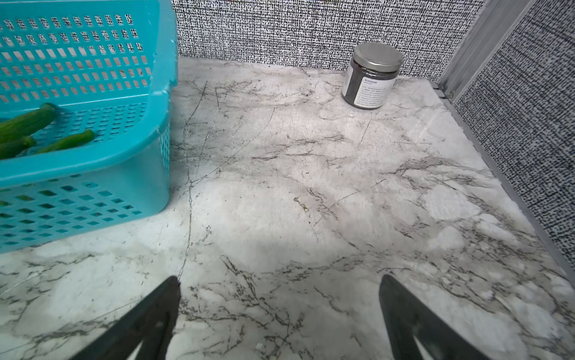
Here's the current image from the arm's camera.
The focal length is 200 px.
What's the approach distance from the fingertips to the container near 376,61?
22.9 centimetres
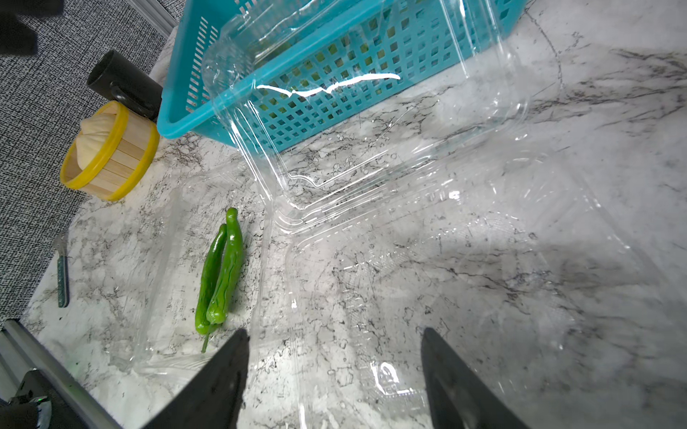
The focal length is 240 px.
What's the approach distance from the fingertips to the small green pepper near 232,258?
13.7 centimetres
